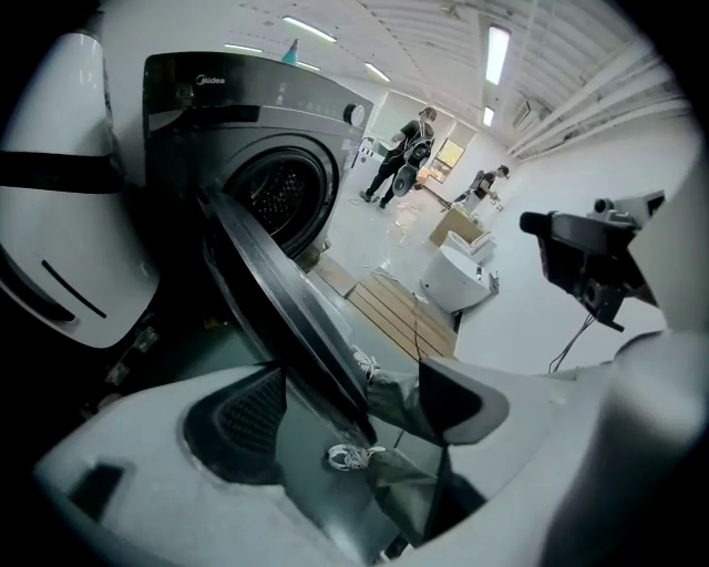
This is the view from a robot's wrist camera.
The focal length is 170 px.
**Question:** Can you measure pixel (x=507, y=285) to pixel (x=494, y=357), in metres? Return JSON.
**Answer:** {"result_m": 0.74}

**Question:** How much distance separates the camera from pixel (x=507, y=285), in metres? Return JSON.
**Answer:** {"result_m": 1.19}

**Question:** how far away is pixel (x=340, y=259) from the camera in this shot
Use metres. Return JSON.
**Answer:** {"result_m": 1.52}

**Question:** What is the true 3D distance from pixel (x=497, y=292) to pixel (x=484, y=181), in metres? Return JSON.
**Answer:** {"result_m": 3.15}

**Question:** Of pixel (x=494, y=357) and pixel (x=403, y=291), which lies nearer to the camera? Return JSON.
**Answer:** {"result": "pixel (x=494, y=357)"}

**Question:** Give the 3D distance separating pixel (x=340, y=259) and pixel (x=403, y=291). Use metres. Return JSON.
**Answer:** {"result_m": 0.65}

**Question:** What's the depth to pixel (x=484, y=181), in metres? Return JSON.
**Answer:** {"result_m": 2.80}

